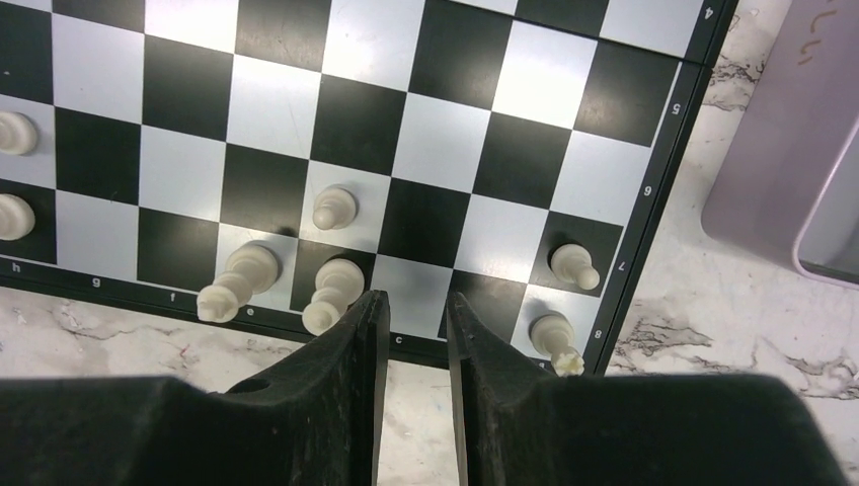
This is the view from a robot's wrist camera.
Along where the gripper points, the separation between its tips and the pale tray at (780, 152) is 0.05 metres.
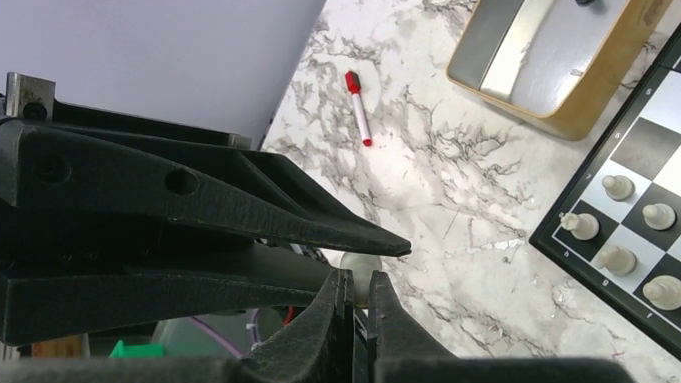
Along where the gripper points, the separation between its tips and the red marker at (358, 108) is 0.35 metres.
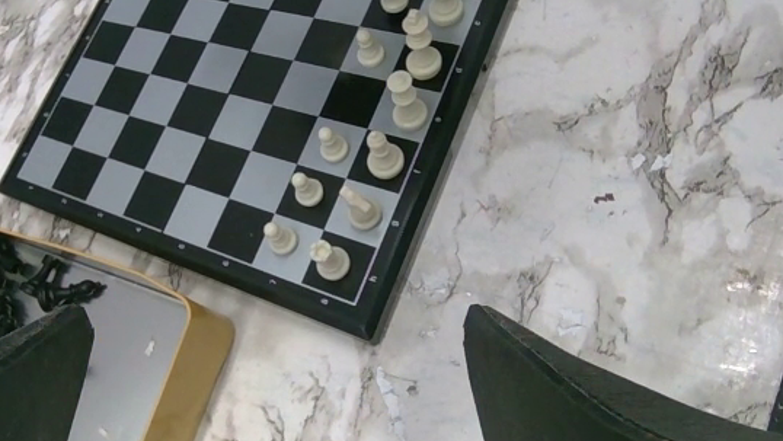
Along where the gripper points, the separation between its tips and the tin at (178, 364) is 0.07 metres.
